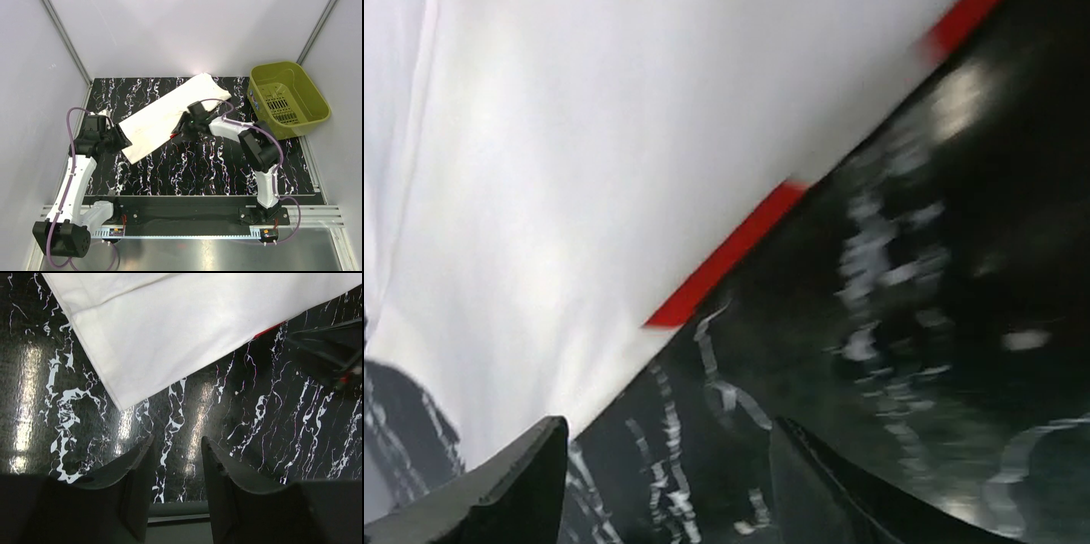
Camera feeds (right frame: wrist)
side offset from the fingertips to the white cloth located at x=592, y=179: left 2.2 cm
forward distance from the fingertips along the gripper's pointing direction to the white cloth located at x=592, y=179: 7.2 cm
